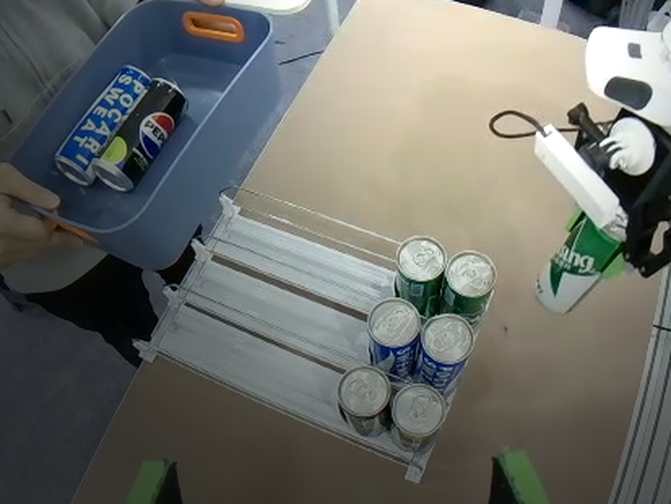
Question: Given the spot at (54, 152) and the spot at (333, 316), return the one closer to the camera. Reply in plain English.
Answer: I'd say the spot at (54, 152).

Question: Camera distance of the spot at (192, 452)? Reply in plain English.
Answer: I'd say 25.9 in.

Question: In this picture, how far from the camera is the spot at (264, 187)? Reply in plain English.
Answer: 32.5 in, roughly.

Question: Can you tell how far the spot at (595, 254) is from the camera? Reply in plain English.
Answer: The depth is 18.9 in.

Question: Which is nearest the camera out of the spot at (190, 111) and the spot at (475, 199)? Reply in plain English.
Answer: It looks like the spot at (190, 111) is nearer.

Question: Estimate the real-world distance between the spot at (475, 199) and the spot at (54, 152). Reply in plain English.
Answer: I get 21.2 in.

